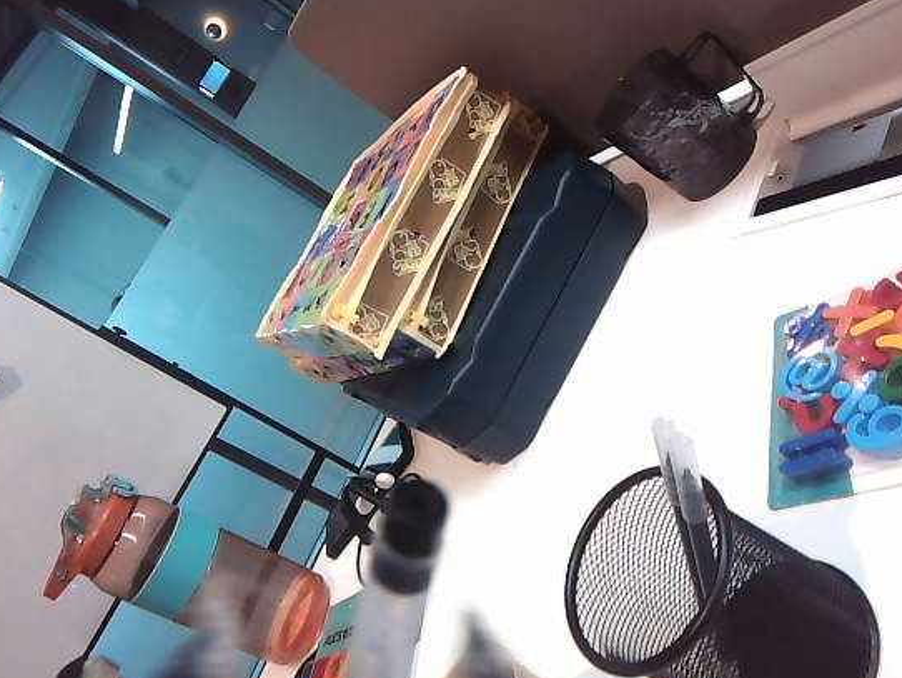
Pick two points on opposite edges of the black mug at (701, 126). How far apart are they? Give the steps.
Real size ≈ 11.5 cm
Edges: (638, 63), (742, 168)
Size in pixels = √((742 - 638)² + (168 - 63)²) = 148 px
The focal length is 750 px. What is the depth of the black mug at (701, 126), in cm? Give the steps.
Distance from the camera = focal length × real size / size in pixels = 750 × 11.5 / 148 = 58.3 cm
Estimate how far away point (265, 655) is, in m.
0.790
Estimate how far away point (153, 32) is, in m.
3.464
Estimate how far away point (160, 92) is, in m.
3.279
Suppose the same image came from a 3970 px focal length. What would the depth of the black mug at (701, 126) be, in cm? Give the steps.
Distance from the camera = focal length × real size / size in pixels = 3970 × 11.5 / 148 = 308.5 cm
